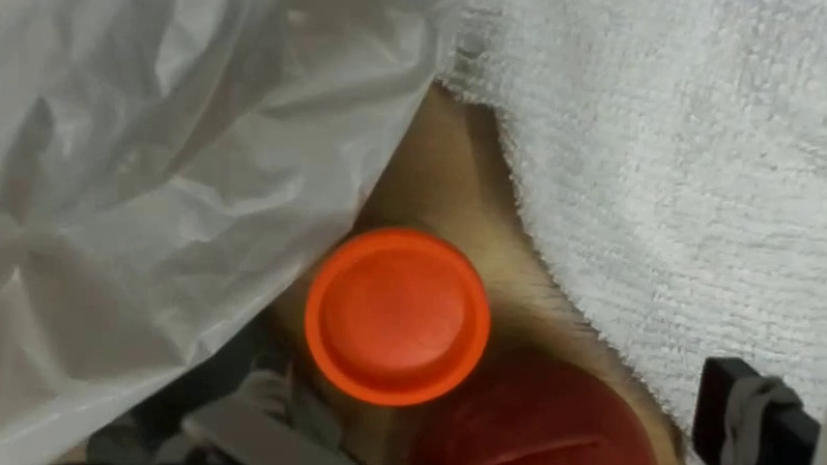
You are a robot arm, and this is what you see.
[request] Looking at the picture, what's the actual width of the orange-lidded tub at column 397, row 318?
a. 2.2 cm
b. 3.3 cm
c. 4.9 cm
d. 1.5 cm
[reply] c.
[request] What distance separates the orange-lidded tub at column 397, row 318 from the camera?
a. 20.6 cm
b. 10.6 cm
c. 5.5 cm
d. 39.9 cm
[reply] a.
